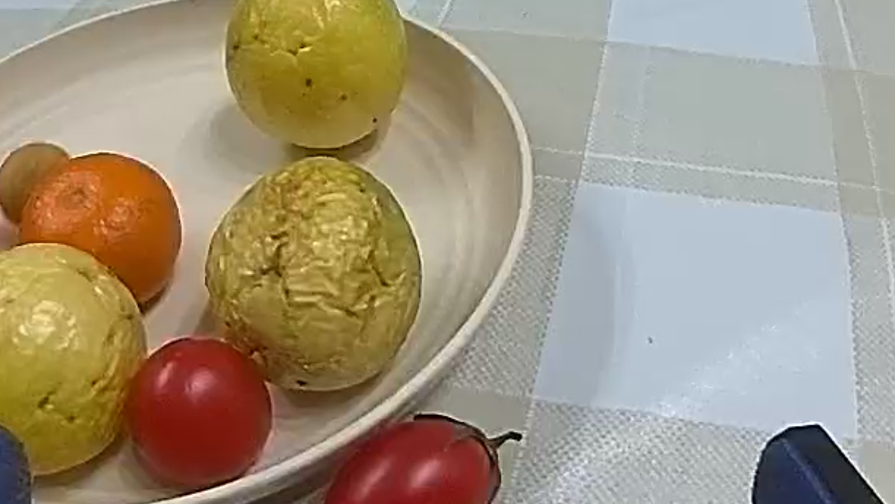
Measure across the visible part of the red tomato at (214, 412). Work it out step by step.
True size ≈ 3.3 cm
Endpoints: (126, 412), (271, 412)
Apparent size = 271 - 126 = 145 px
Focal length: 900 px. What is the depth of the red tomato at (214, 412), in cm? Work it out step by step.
Depth = focal length × true size / apparent size = 900 × 3.3 / 145 = 20.5 cm
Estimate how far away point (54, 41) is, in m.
0.326
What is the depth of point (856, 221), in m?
0.258
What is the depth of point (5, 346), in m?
0.182
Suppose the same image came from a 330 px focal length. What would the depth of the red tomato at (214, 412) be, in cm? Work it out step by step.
Depth = focal length × true size / apparent size = 330 × 3.3 / 145 = 7.5 cm
